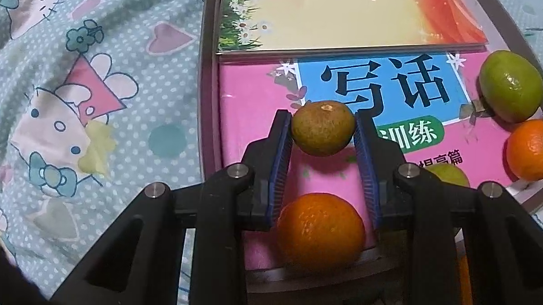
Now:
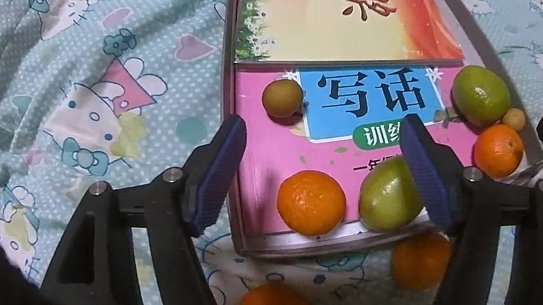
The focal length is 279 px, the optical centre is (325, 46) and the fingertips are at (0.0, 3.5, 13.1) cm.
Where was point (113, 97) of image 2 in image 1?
[79, 102]
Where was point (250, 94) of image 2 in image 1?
[238, 92]
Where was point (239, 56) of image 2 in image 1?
[223, 46]
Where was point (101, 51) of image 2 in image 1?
[63, 48]
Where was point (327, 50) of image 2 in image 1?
[330, 35]
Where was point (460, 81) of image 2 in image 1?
[489, 69]
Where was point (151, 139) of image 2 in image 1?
[120, 154]
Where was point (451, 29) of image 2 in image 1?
[471, 9]
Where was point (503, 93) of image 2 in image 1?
[537, 82]
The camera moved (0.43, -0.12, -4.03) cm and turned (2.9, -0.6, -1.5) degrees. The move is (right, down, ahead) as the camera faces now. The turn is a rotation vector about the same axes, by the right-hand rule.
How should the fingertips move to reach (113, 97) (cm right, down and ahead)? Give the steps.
In image 1: (79, 102)
Lens distortion: too large to triangulate
Depth: about 16.1 cm
Right of the camera: about -15.9 cm
Down from the camera: about 3.8 cm
Offset = (right, down, depth) - fingertips = (-15.9, 3.8, 16.1) - (0.0, 3.5, 13.1) = (-15.9, 0.3, 3.0) cm
Between the fingers? no
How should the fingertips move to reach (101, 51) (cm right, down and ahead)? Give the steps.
In image 1: (63, 48)
Lens distortion: too large to triangulate
Depth: about 16.1 cm
Right of the camera: about -17.1 cm
Down from the camera: about 0.4 cm
Offset = (right, down, depth) - fingertips = (-17.1, 0.4, 16.1) - (0.0, 3.5, 13.1) = (-17.1, -3.1, 3.0) cm
Between the fingers? no
